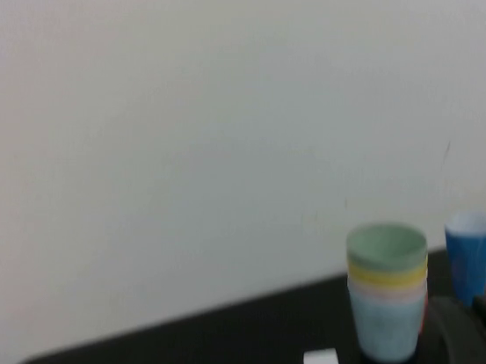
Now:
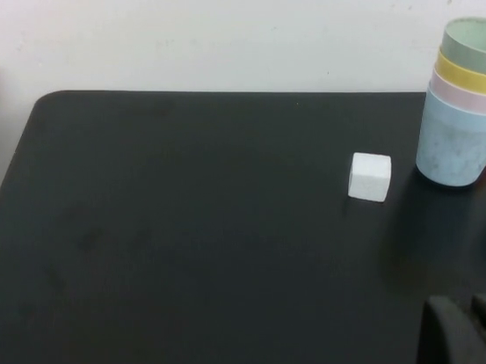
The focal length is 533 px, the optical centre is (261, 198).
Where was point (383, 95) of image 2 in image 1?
[318, 282]
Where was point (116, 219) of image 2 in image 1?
out of view
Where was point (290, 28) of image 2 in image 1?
[224, 249]
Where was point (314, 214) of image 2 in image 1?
out of view
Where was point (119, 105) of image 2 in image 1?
[83, 356]
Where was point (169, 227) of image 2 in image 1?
out of view
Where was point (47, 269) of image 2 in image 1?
out of view
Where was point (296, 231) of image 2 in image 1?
out of view
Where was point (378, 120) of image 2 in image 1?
[319, 310]
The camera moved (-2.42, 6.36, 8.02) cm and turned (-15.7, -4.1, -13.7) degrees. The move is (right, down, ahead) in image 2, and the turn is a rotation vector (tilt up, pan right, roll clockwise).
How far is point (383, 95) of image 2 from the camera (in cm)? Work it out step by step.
Match in image 1: (318, 282)
Lens distortion: small
Corrected for the turn = (318, 282) rotated by (15.7, 4.1, 13.7) degrees = (352, 152)
Disparity in y = 152 − 95 = 57 px
Pixels from centre = 152 − 198 = -46 px
Depth = (focal length × move down − pixels from centre × move ahead) ÷ disparity = (533 × 6.36 − (-46) × 8.02) ÷ 57 = (3389.88 − (-368.92)) ÷ 57 = 3758.8 ÷ 57 = 65.9 cm
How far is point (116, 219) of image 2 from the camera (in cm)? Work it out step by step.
Match in image 1: out of view, so can't triangulate
Estimated depth ≈ 45.1 cm
